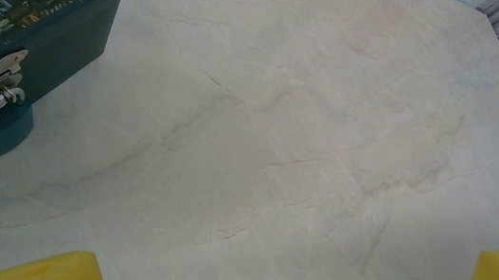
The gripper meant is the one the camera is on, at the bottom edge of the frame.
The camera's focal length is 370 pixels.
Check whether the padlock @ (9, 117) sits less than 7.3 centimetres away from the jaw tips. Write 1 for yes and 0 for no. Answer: 0
